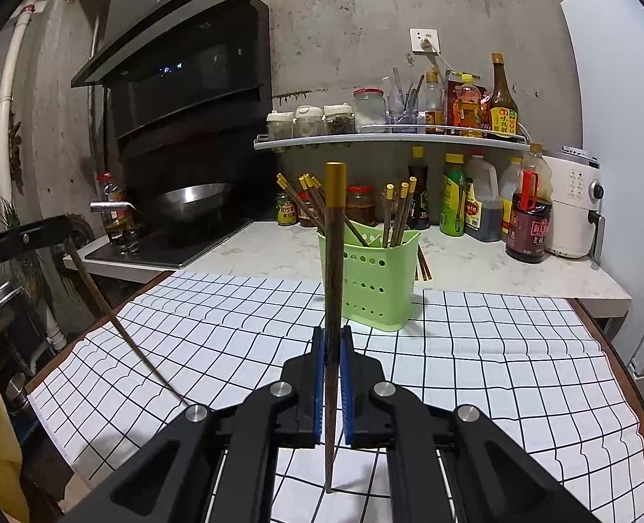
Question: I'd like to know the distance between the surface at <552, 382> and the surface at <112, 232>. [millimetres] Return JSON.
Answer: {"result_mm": 1562}

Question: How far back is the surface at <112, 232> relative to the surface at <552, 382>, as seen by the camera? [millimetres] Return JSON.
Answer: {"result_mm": 796}

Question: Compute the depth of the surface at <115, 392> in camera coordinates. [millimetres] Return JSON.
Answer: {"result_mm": 268}

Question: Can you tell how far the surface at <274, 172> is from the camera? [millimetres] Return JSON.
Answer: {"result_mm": 904}

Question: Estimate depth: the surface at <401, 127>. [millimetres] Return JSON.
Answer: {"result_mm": 635}

